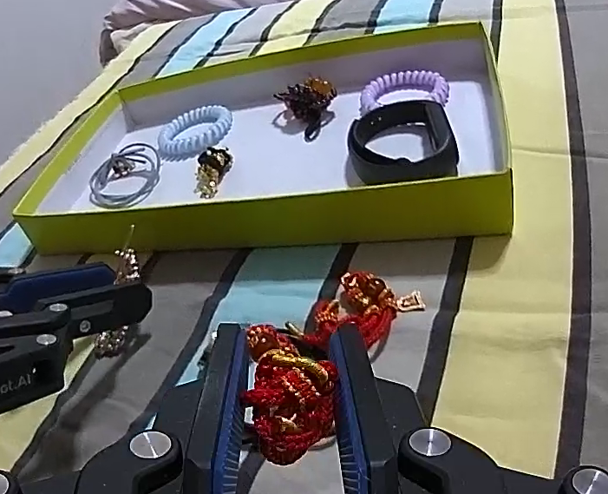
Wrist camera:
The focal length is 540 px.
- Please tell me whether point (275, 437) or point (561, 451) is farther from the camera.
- Point (561, 451).
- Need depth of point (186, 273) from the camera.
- About 26.0 centimetres.
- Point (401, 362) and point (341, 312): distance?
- About 3.5 centimetres.
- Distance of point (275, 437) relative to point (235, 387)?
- About 2.0 centimetres.
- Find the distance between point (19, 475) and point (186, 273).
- About 12.8 centimetres.
